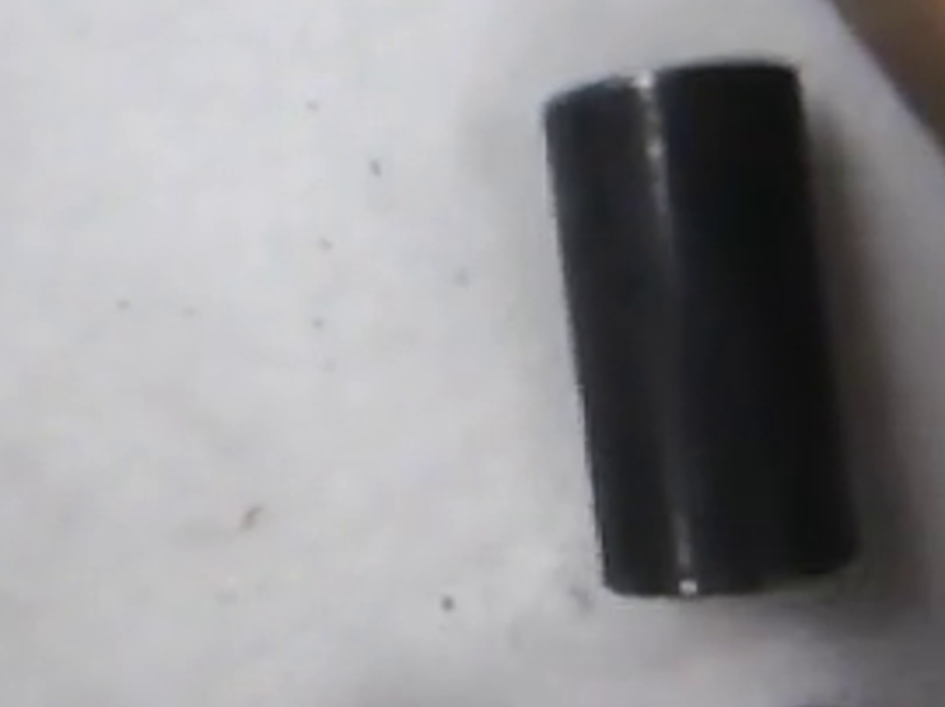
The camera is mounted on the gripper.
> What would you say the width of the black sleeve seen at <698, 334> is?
17 mm.
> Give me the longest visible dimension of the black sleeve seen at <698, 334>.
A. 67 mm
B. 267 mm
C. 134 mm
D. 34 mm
D
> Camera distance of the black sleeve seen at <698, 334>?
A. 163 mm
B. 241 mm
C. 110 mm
C
